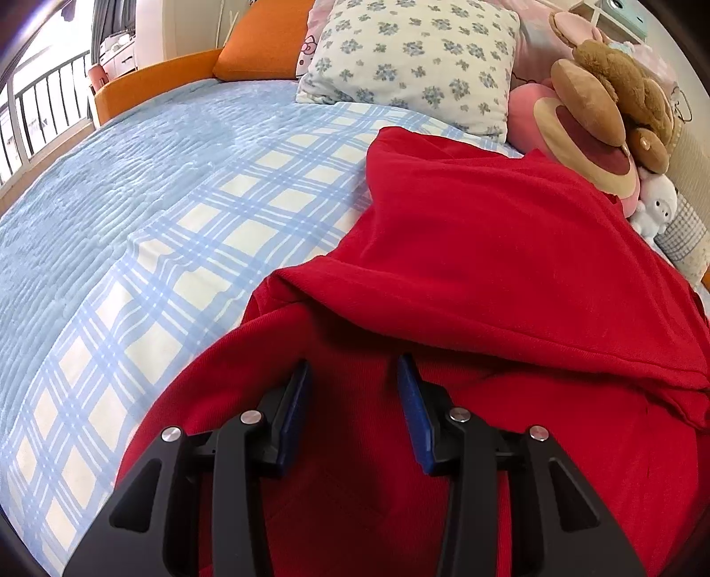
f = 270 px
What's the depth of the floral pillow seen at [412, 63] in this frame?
320 millimetres
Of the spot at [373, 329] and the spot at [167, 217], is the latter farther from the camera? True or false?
true
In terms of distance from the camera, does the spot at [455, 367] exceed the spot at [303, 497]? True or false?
true
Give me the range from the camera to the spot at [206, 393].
90 millimetres
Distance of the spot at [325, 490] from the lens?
82 millimetres
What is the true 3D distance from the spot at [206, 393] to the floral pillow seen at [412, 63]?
503 millimetres
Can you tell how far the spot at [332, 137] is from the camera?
275 millimetres
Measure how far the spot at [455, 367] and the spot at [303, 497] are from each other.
80 millimetres
